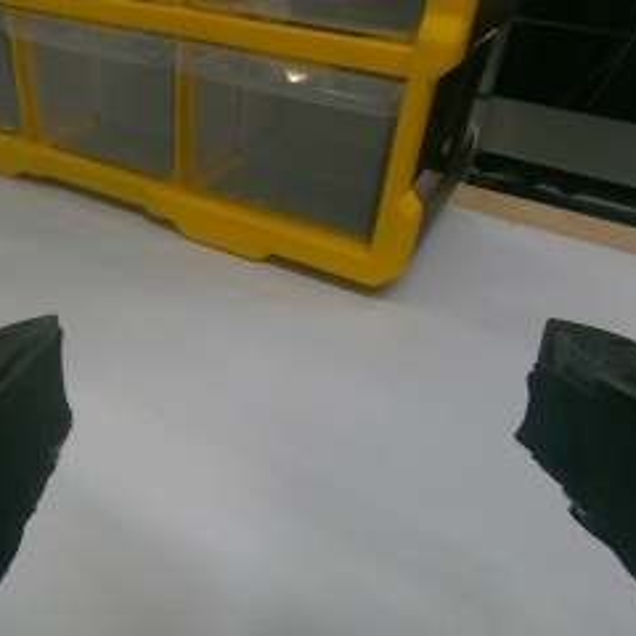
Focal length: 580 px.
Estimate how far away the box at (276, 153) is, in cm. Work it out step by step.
True size ≈ 7.7 cm
Edges: (265, 208), (296, 63)
Size in pixels = √((296 - 265)² + (208 - 63)²) = 148 px
Distance from the camera = focal length · true size / size in pixels = 580 · 7.7 / 148 = 30.2 cm
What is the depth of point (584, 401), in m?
0.072
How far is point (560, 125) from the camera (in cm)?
157.5
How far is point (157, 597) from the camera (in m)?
0.168
